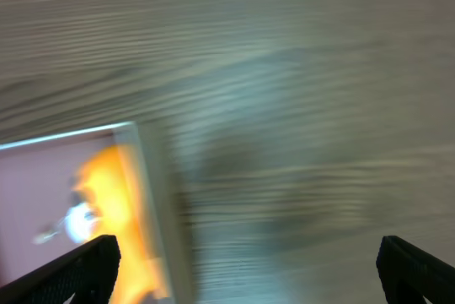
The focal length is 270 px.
The gap between the jaw tips and the orange toy is about 6.2 in.
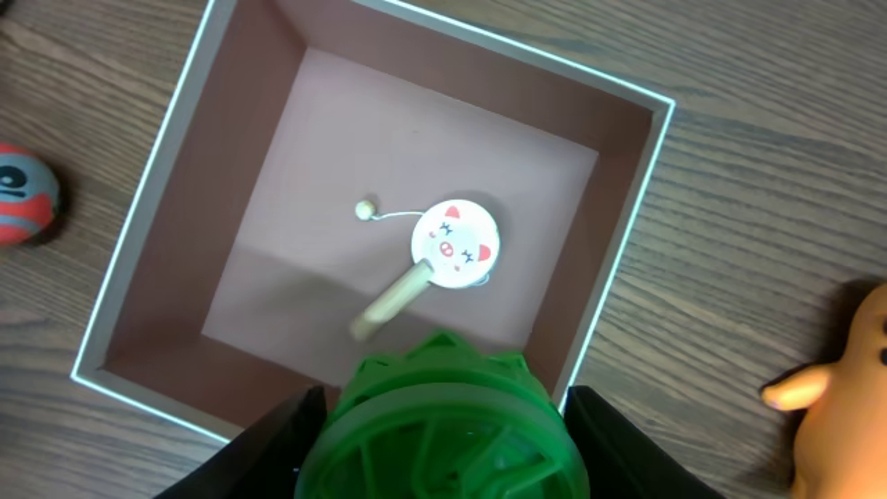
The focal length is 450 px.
The gap between the jaw tips and the orange toy is about 10.1 in.
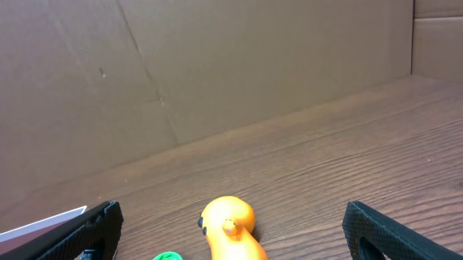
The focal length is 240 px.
The gap between the jaw tips and the orange toy is about 6.5 in.
